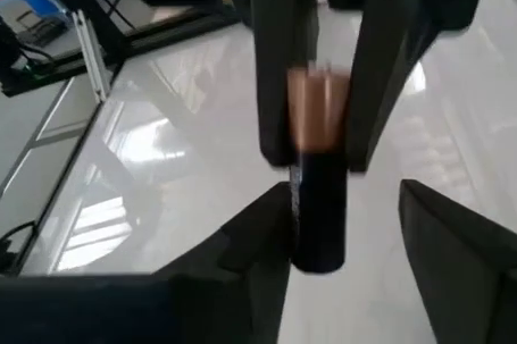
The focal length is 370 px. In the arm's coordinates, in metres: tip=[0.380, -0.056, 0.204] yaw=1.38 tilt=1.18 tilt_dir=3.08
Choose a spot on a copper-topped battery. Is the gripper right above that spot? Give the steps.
Copper-topped battery: at (317, 86)
Going straight down, the gripper lands at: (347, 201)
Offset right in the picture: about 0.004 m
Offset up in the picture: about -0.002 m
Picture right, in the arm's axes = (cos(yaw), sin(yaw)) = (cos(1.38), sin(1.38)) = (0.190, 0.982)
Picture up, in the arm's axes = (-sin(yaw), cos(yaw)) = (-0.982, 0.190)
Move = offset right * picture right + offset up * picture up = 0.004 * (0.190, 0.982) + (-0.002) * (-0.982, 0.190) = (0.003, 0.004) m
Goal = tip + move = (0.380, -0.056) + (0.003, 0.004) = (0.383, -0.052) m
Distance to move = sqrt(0.003^2 + 0.004^2) = 0.005 m
Lined up (within 0.02 m)? 0.005 < 0.02, so yes
